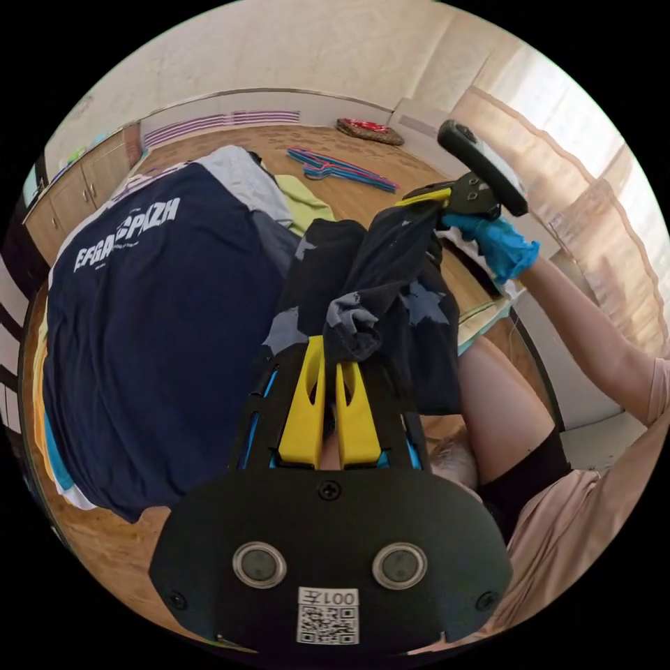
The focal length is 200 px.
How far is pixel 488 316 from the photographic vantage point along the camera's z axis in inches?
15.15

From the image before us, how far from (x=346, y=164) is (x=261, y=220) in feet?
1.791

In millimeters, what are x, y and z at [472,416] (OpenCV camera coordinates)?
(264, 151, 316)

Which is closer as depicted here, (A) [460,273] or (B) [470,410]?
(B) [470,410]

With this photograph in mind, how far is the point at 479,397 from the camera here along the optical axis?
308 millimetres

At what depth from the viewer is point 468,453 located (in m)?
0.313

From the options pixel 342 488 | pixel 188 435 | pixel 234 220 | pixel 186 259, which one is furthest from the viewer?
pixel 234 220

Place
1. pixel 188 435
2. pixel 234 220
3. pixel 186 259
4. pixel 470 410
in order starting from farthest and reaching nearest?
pixel 470 410 → pixel 234 220 → pixel 186 259 → pixel 188 435

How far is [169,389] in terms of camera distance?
0.154m

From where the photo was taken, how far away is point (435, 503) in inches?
1.60

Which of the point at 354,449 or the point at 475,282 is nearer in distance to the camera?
the point at 354,449

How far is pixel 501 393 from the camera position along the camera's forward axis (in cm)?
27.7

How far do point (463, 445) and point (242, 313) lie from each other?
1.573 ft

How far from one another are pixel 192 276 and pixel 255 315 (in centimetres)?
10.0

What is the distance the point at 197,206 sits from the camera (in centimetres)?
22.7

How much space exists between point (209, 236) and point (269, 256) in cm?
9.5

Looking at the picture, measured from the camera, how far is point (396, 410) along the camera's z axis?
7.7 centimetres

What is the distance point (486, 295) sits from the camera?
0.430 metres

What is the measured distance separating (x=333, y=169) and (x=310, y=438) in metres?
0.751

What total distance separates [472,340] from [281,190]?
49.3cm

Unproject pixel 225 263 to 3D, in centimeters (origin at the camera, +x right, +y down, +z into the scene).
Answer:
(-14.7, -9.9, 22.0)

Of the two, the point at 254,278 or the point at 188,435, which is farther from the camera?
the point at 254,278

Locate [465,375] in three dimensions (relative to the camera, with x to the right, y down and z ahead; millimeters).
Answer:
(250, 70, 334)
